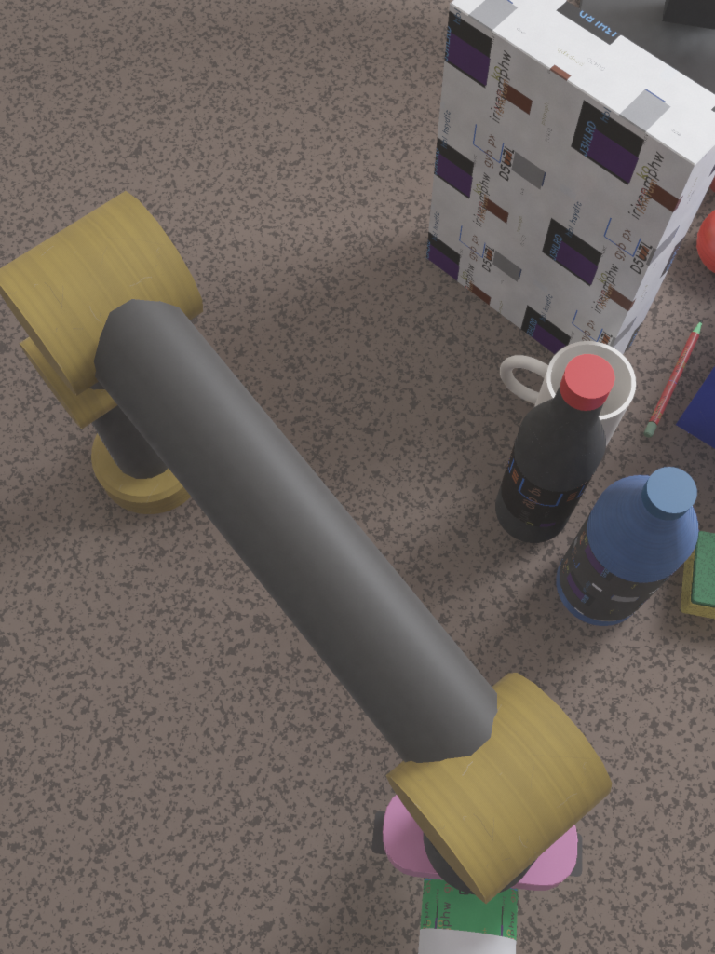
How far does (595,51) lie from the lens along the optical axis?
0.633 m

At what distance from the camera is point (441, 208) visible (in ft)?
2.739

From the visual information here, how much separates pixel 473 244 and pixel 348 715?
39.3cm

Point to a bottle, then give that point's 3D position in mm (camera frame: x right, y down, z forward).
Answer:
[556, 454], at (131, -15, 669)

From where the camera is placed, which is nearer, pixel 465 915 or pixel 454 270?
pixel 465 915

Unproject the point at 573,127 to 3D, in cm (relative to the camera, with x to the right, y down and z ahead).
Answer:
(13.9, -22.5, 65.2)

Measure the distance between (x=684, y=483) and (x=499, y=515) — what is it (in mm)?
218

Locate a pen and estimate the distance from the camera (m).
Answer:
(672,382), 0.858 m

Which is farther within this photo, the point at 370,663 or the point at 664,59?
the point at 664,59

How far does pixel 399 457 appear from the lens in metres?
0.842

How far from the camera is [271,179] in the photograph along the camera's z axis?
0.949 metres

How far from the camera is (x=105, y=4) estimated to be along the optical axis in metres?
1.032

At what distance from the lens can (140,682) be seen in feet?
2.542

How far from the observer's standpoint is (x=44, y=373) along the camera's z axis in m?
0.625

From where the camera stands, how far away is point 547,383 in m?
0.773

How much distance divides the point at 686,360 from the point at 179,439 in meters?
0.558

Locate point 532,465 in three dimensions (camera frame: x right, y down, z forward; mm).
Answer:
(119, -8, 689)

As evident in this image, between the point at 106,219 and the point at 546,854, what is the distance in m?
0.409
